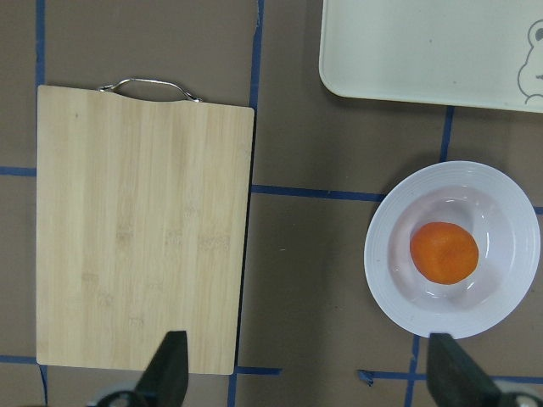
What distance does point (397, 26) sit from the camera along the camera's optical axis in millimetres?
469

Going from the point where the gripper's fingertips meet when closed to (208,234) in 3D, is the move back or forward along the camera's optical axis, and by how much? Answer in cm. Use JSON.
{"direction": "forward", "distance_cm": 32.2}

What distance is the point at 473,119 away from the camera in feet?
1.608

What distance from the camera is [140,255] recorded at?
48.2 centimetres

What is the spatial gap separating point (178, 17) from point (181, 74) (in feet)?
0.211

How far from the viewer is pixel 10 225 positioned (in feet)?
1.561

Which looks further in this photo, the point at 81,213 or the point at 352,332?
the point at 352,332

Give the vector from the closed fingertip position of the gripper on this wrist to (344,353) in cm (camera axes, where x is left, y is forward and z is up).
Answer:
(-7.9, 35.9, -14.1)

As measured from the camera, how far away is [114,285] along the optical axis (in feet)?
1.590

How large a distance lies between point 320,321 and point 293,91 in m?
0.295

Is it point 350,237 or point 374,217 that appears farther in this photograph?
point 350,237

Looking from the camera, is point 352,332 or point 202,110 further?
point 352,332

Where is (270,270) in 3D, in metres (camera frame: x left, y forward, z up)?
(0.006, 0.500, -0.086)

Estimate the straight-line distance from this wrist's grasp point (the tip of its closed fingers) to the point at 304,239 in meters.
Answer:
0.339

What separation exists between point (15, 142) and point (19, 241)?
119mm

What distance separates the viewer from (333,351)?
518mm

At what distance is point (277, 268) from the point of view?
1.640 feet

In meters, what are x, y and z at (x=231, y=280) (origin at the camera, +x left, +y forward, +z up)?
(0.055, 0.491, -0.097)

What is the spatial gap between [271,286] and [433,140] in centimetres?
27.5

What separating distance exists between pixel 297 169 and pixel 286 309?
7.17 inches

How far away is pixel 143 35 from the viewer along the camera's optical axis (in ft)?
1.500

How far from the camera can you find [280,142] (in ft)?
1.577

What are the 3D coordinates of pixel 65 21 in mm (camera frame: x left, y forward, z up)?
(242, 451, 210)

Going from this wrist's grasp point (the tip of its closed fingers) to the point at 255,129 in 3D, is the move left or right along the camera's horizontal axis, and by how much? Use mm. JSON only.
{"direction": "left", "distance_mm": 35}

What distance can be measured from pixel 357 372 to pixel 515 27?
48.0cm
